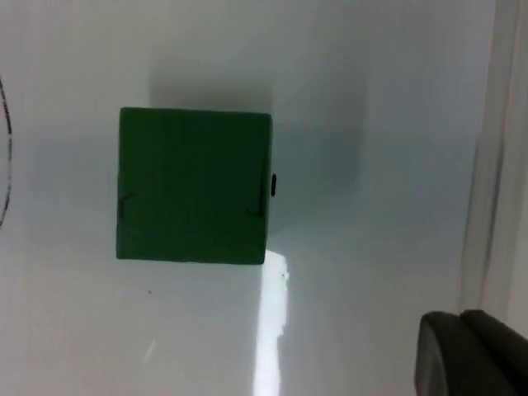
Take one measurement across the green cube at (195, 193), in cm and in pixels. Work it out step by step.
Actual span ≈ 5.1 cm
Endpoints: (194, 261), (198, 109)
Span in pixels = sqrt((198 - 194)^2 + (261 - 109)^2) = 152 px
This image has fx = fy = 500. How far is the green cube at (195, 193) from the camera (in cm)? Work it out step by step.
Distance = focal length * actual span / span in pixels = 500 * 5.1 / 152 = 16.8 cm
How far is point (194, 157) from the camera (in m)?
0.17
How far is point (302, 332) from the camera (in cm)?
22.2
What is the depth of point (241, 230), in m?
0.17
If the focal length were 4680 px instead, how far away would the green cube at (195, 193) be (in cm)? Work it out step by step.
Distance = focal length * actual span / span in pixels = 4680 * 5.1 / 152 = 157.0 cm
